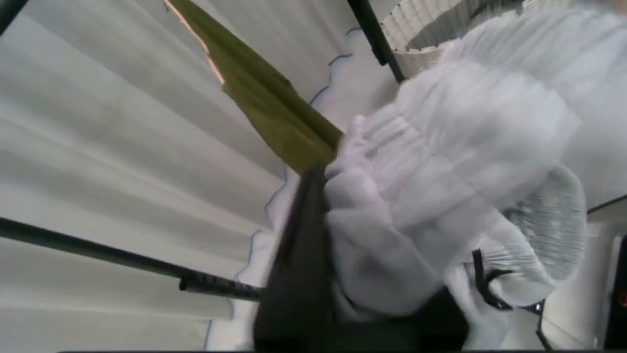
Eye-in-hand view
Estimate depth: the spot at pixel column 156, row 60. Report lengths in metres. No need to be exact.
roughly 1.02 m

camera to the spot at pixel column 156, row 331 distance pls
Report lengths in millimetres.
roughly 1220 mm

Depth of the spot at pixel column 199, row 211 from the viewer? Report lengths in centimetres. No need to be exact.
roughly 123 cm

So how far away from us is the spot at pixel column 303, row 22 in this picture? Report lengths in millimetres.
roughly 1508 mm

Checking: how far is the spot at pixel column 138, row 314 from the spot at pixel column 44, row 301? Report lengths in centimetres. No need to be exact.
roughly 30 cm

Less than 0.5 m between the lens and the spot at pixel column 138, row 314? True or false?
false

